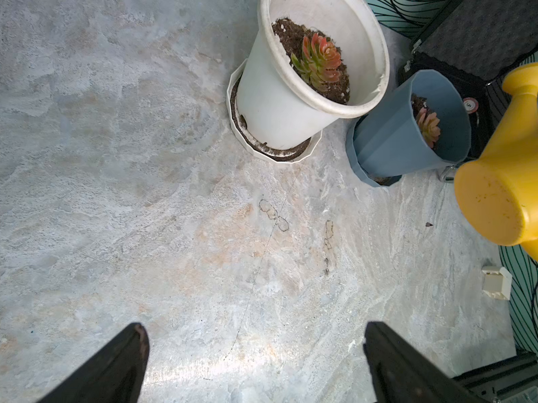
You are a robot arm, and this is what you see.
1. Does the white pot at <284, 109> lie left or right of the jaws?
right
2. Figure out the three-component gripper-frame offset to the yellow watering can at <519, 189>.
10.1in to the right, then 0.0in up, then 5.5in forward
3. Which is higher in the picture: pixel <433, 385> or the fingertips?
the fingertips
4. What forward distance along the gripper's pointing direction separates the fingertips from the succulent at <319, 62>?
9.7in
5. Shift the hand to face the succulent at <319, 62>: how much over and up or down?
2.9in to the right, then 4.2in up
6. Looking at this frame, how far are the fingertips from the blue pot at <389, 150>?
13.9in
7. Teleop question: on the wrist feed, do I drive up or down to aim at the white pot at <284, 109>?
up
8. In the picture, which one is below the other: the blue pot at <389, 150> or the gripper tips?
the gripper tips
